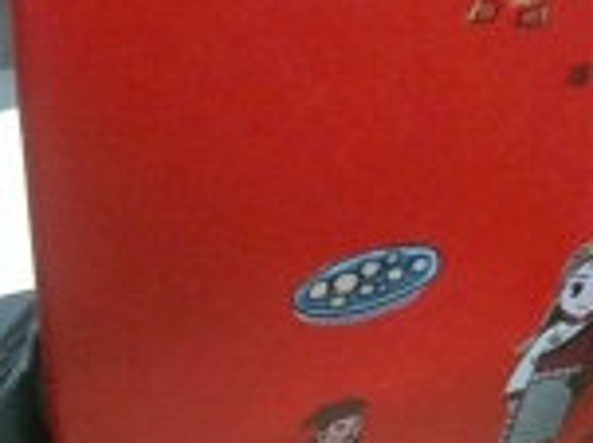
(1) Find the distance between point (457, 307) and the camera.
Solution: 8.8 cm
(2) Find the distance between point (272, 103) and the camera.
Solution: 7.1 cm
(3) Find the distance between point (445, 382) and the camera.
Solution: 9.2 cm
(4) Find the distance between point (418, 272) and the camera.
Solution: 8.4 cm
(5) Find the distance between point (159, 237) and the camera.
Solution: 7.3 cm
(6) Find the distance between point (21, 319) and the camera.
Solution: 8.4 cm
(7) How far does the camera sit from point (37, 76)?
Solution: 6.5 cm
